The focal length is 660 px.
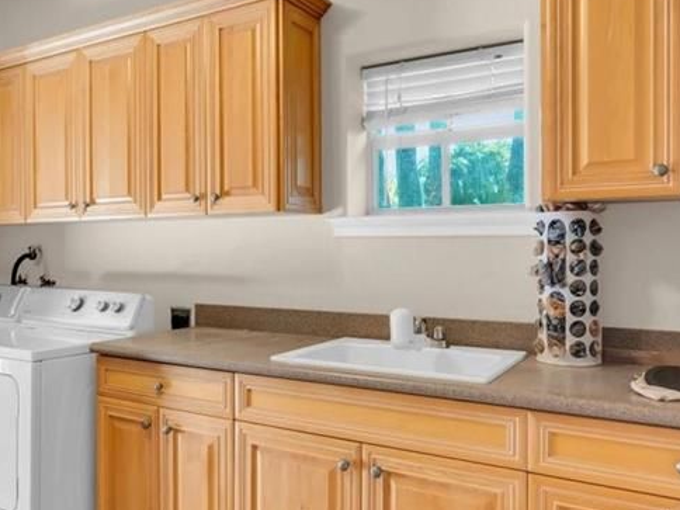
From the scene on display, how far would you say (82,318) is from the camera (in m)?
2.81

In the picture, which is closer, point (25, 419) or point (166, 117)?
point (25, 419)

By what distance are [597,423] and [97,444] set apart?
5.51 ft

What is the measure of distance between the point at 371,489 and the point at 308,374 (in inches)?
14.0

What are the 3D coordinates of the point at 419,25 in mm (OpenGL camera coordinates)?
(271, 845, -2528)

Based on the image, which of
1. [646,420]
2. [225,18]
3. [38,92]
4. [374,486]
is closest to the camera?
[646,420]

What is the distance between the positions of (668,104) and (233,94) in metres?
1.37

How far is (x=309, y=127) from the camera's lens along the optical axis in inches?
103

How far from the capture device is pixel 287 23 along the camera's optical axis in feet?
8.02

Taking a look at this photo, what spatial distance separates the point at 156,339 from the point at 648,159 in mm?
1726

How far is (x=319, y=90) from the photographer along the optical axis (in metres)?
2.69

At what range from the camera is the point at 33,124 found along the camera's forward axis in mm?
2975

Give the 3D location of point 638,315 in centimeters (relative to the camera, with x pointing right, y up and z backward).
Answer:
(88, -18, -228)

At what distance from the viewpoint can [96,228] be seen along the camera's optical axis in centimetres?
322

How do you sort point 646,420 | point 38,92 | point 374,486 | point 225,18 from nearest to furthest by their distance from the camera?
point 646,420
point 374,486
point 225,18
point 38,92

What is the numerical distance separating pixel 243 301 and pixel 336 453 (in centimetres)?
104

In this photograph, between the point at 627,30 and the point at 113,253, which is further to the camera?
the point at 113,253

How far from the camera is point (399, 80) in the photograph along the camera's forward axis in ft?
8.61

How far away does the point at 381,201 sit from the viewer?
8.85 ft

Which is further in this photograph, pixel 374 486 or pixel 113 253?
pixel 113 253

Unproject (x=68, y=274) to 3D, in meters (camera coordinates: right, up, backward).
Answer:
(-1.44, -0.11, -3.31)

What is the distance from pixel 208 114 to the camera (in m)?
2.53

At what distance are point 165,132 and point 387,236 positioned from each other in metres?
0.98
